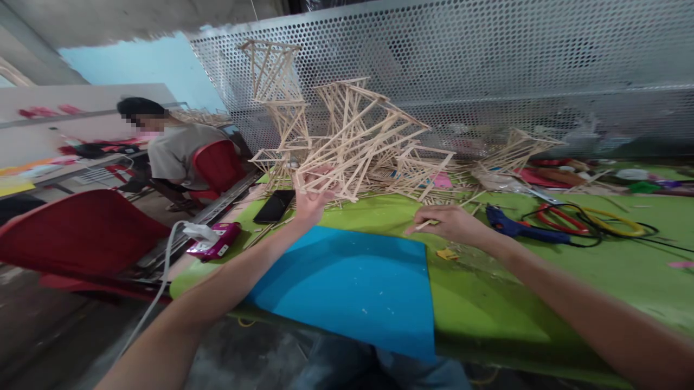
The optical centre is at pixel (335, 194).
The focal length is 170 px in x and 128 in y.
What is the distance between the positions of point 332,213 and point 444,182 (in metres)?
0.381

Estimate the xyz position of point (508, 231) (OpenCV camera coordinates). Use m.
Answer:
(0.352, 0.099, 0.347)

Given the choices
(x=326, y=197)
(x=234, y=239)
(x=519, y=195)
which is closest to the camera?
(x=326, y=197)

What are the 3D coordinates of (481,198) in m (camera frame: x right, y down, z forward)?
(0.394, 0.009, 0.460)

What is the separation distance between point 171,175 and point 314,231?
3.965 feet

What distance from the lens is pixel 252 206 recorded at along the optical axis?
504 mm

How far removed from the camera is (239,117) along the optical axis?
1.975 ft

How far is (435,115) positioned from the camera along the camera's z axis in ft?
2.060

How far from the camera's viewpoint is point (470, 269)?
297mm

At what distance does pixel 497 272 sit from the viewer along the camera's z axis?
0.290 meters

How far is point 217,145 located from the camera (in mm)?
1220

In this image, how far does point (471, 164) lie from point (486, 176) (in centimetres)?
10.7

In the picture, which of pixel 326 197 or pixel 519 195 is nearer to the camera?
pixel 326 197

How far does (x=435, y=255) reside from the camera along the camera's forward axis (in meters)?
0.323

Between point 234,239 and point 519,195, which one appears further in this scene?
point 519,195

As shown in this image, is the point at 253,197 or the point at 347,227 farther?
the point at 253,197

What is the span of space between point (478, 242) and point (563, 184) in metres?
0.501

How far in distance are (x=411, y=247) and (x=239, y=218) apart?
1.414ft

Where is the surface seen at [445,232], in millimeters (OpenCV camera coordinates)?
(179, 79, 277)

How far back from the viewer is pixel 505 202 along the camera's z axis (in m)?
0.444

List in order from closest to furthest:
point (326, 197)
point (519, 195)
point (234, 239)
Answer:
1. point (326, 197)
2. point (234, 239)
3. point (519, 195)

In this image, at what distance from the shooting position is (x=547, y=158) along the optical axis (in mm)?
616

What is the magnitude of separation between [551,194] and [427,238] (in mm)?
416
